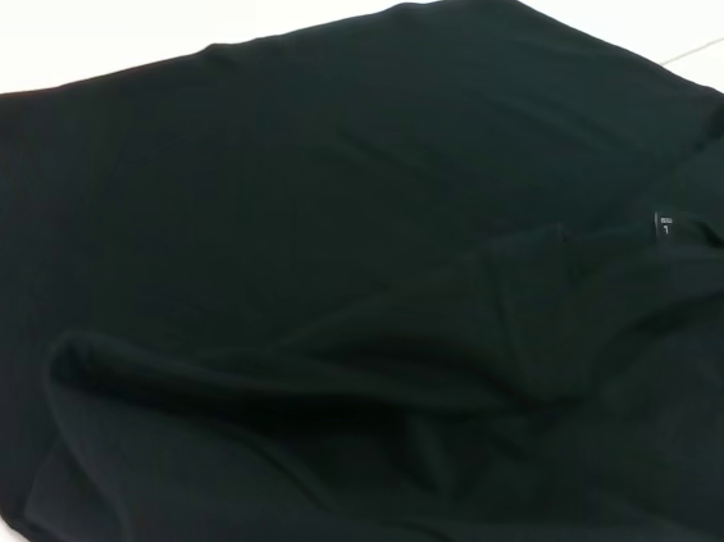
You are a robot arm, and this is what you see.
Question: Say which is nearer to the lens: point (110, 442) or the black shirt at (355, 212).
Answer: point (110, 442)

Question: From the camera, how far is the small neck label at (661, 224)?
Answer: 40.5 cm

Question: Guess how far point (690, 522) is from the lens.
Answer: 26.7 cm

